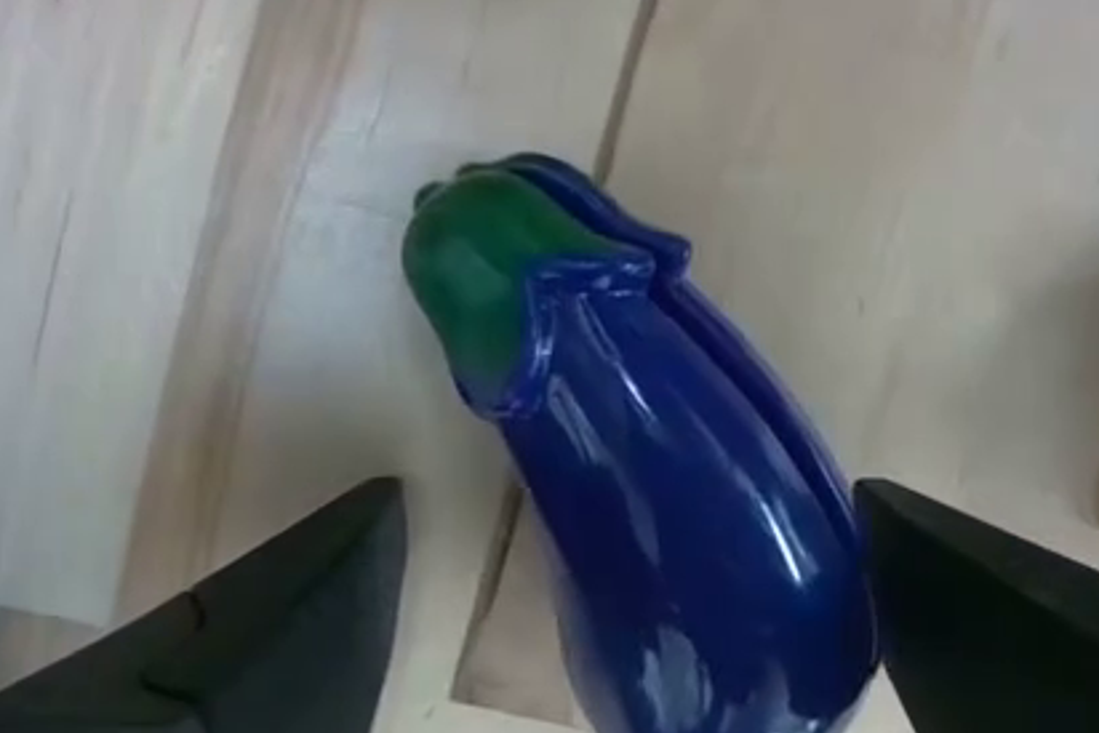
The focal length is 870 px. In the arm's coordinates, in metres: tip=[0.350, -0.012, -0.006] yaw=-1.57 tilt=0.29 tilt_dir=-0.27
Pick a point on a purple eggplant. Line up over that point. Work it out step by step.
Purple eggplant: at (660, 545)
Where the gripper would land: (652, 514)
Offset right in the picture ~ -0.003 m
Offset up in the picture ~ 0.002 m
Picture right, in the arm's axes = (cos(yaw), sin(yaw)) = (cos(-1.57), sin(-1.57)) = (0.001, -1.000)
Picture up, in the arm's axes = (-sin(yaw), cos(yaw)) = (1.000, 0.001)
Move = offset right * picture right + offset up * picture up = -0.003 * (0.001, -1.000) + 0.002 * (1.000, 0.001) = (0.002, 0.003) m
Target = tip + move = (0.350, -0.012) + (0.002, 0.003) = (0.352, -0.009) m
Length of the move = sqrt(0.002**2 + 0.003**2) = 0.004 m
Lined up to begin with (within 0.02 m)? 0.004 < 0.02, so yes
